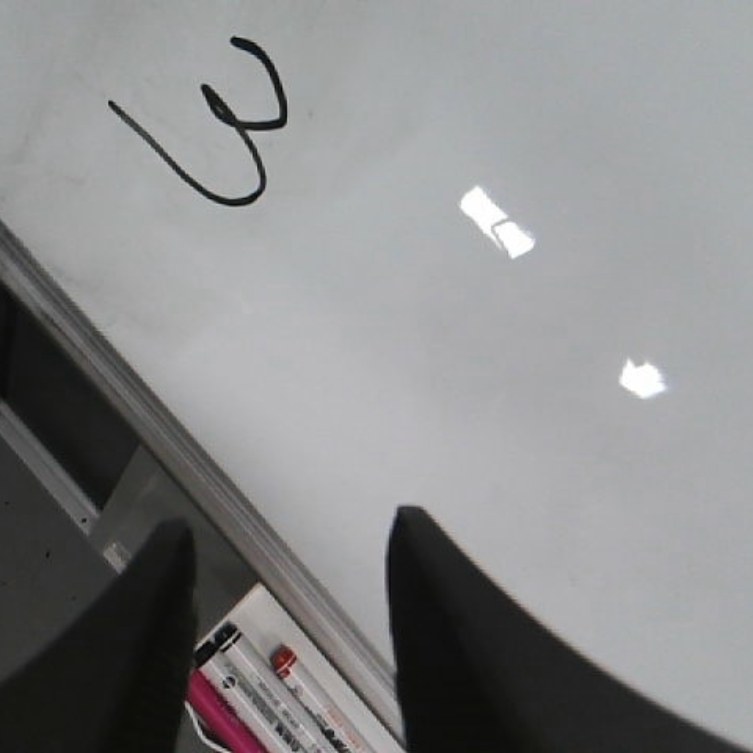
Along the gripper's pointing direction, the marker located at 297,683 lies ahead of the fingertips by 10.3 inches.
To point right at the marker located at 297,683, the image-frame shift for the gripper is down.
